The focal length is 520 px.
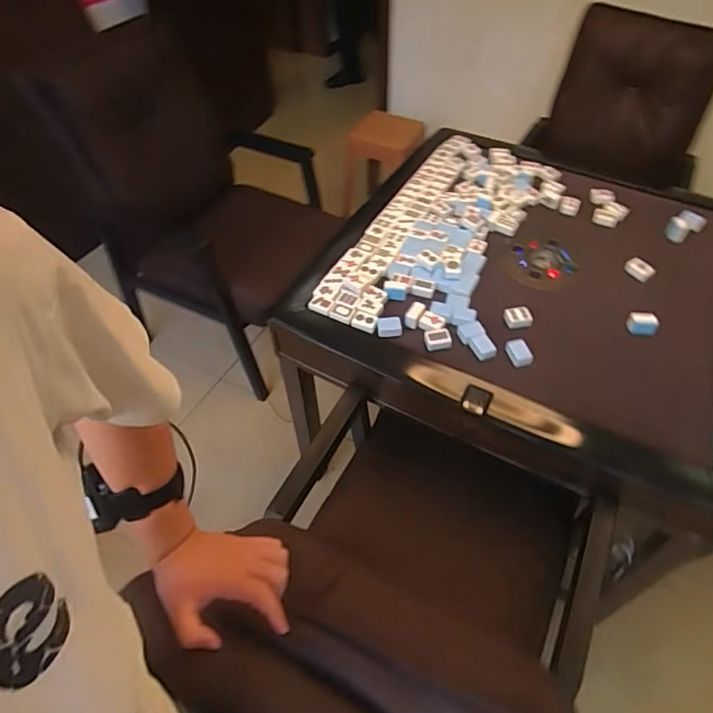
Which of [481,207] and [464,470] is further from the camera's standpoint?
[481,207]

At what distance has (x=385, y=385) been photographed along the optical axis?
1.069 metres

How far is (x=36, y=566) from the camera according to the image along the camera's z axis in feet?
0.742

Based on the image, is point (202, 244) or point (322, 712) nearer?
point (322, 712)

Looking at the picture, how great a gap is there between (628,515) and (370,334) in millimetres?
747

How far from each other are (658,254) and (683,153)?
0.846 m

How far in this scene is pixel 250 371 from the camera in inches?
71.82

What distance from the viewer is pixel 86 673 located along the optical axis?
25.0 cm

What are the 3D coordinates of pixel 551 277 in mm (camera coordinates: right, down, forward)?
(474, -196, 1213)

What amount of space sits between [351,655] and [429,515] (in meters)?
0.633

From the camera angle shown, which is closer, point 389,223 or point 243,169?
point 389,223

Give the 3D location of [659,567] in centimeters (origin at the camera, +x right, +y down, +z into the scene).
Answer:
(66.1, 45.3, 111.6)

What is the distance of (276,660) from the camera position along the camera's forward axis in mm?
533

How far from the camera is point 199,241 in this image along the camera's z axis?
5.070 feet

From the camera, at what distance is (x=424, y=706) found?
0.490m

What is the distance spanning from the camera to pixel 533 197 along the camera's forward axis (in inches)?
54.21

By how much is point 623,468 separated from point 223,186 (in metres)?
1.422

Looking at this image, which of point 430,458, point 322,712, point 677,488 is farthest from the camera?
point 430,458

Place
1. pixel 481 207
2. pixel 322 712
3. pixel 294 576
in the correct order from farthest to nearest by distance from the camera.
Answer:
pixel 481 207
pixel 294 576
pixel 322 712

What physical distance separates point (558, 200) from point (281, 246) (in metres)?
0.877

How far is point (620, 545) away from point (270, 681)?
949 mm

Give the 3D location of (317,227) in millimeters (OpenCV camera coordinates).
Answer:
(-131, -463, 1817)

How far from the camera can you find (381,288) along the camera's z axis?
1.148 m
